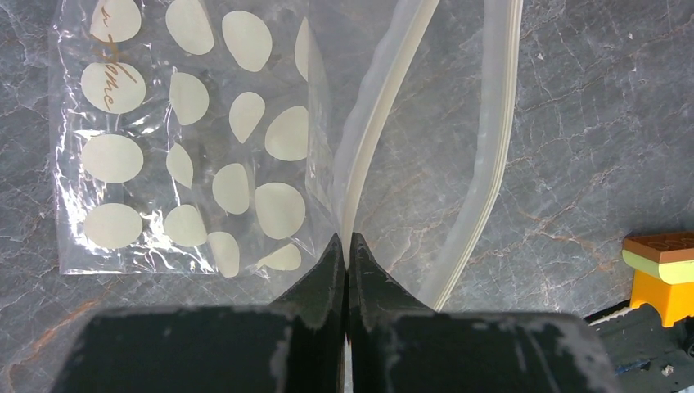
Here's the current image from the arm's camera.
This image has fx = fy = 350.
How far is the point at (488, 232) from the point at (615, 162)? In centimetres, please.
11.6 cm
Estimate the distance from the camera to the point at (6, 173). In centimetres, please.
20.8 cm
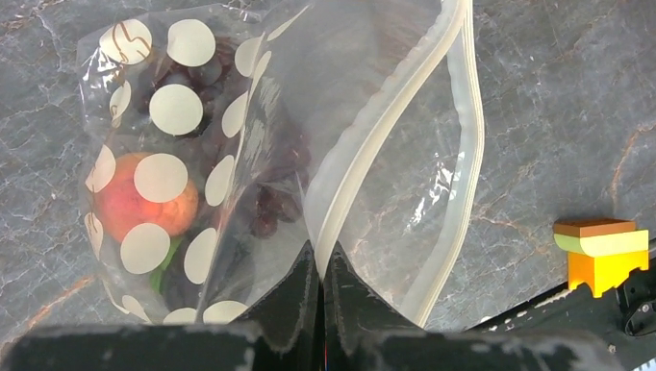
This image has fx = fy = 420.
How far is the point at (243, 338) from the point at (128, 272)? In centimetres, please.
29.2 cm
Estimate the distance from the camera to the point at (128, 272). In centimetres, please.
28.9 cm
